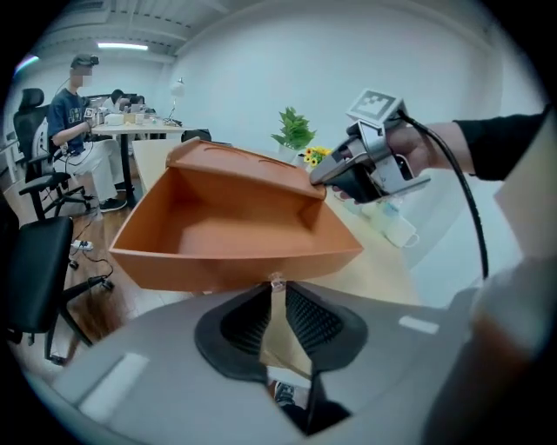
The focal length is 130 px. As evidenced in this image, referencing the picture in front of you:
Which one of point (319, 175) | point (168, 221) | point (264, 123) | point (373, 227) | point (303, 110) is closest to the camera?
point (168, 221)

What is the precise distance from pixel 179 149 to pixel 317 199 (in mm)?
233

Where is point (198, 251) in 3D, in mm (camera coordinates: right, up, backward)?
(-87, -33, -127)

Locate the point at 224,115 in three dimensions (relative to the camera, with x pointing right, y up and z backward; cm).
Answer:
(-78.0, 149.6, -146.9)

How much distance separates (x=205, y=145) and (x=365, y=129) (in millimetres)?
269

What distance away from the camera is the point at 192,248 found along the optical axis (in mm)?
128

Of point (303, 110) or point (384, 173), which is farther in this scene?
point (303, 110)

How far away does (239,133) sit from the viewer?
143.8cm

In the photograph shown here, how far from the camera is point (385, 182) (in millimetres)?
155

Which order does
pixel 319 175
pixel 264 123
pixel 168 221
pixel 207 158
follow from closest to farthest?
pixel 168 221 → pixel 207 158 → pixel 319 175 → pixel 264 123

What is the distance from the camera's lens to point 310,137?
2.015 feet

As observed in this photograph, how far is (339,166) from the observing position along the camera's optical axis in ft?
0.60

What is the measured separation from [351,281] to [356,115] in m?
0.28

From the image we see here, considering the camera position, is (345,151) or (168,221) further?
(345,151)

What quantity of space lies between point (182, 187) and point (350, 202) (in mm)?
513

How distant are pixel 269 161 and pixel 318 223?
6.42 inches

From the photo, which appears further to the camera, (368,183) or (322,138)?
(322,138)

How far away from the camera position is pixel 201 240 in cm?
13.9

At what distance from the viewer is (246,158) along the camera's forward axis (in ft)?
0.73

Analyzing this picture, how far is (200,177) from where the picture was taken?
154 mm

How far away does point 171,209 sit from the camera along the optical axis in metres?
0.15

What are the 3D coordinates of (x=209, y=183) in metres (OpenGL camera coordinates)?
(-0.096, 0.051, -0.163)

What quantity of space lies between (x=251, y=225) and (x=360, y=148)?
0.20 m
